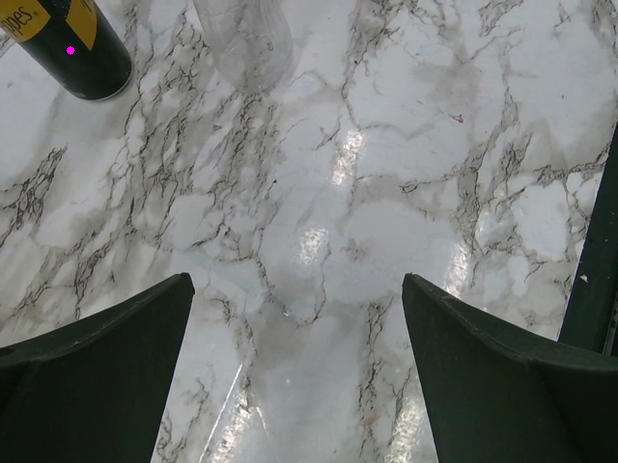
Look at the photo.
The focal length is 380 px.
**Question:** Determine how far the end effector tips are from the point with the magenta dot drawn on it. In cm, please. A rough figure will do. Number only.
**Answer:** 23

